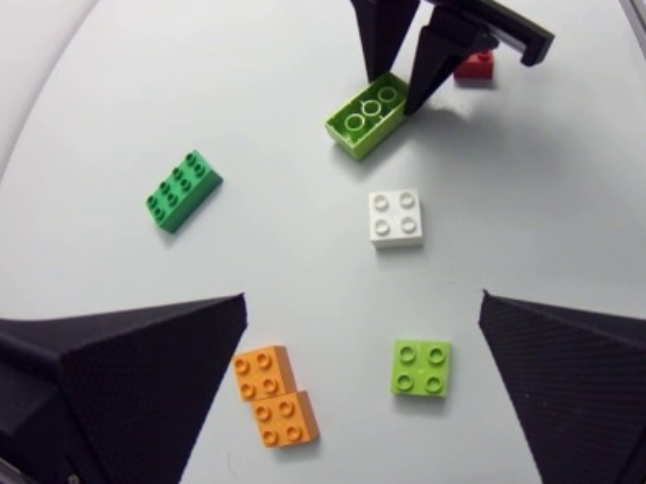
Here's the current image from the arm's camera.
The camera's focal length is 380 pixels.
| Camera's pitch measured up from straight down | 24 degrees |
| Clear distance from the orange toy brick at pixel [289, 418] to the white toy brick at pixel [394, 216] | 10.0 cm |
